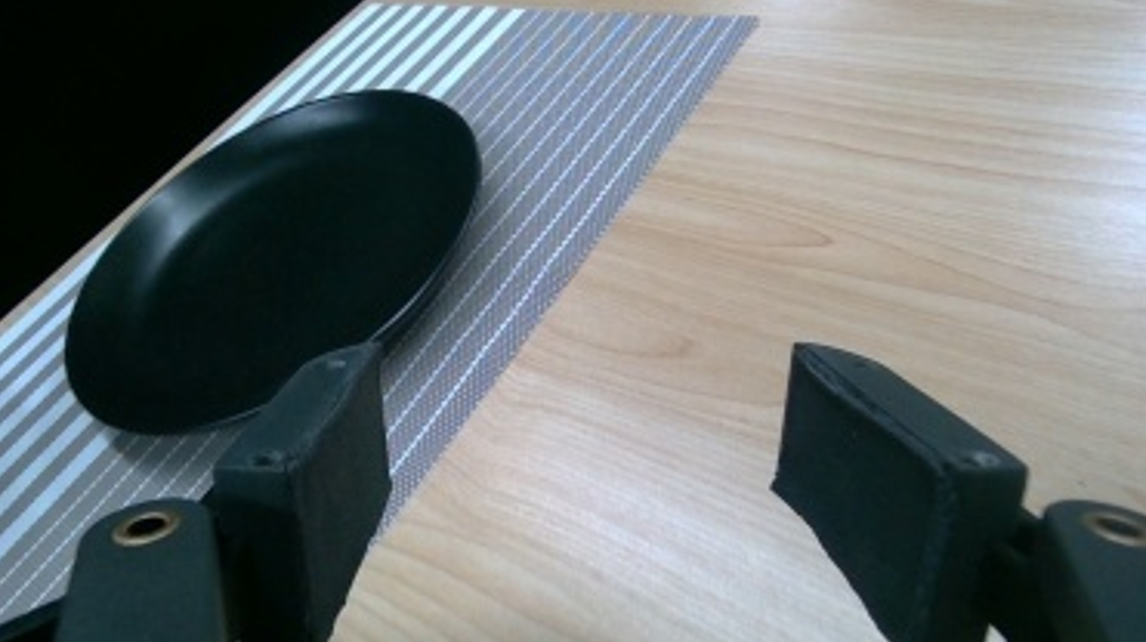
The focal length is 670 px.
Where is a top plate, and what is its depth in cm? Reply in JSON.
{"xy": [273, 263], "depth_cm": 33.3}
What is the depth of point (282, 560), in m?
0.07
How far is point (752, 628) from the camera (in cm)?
17.7
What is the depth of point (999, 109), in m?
0.26
